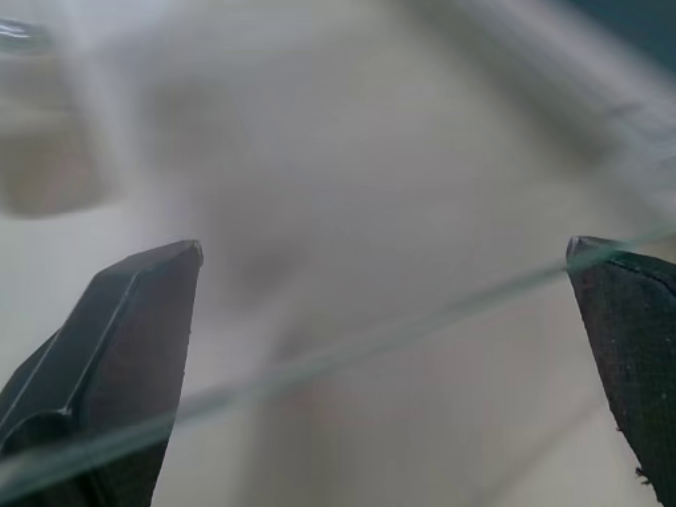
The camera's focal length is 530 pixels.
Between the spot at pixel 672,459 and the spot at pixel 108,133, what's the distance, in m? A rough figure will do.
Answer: 0.17 metres
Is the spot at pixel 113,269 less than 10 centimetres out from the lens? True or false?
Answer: true
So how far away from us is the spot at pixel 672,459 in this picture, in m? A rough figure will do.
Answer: 0.08 metres
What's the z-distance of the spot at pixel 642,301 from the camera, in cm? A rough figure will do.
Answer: 8 centimetres
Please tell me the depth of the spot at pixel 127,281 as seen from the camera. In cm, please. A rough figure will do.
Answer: 7 centimetres
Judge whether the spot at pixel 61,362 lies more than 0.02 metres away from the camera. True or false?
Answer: true
